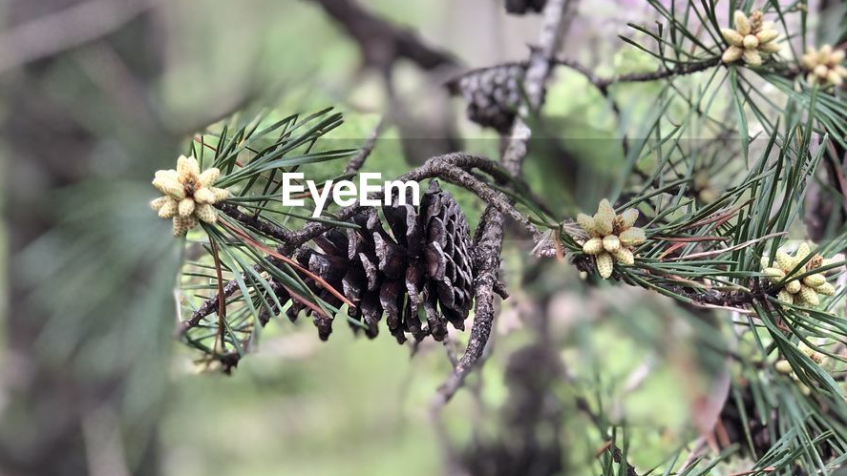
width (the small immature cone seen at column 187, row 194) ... 1.8 centimeters
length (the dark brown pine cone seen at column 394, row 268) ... 5.0 centimeters
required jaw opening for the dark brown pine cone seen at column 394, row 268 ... 3.5 centimeters
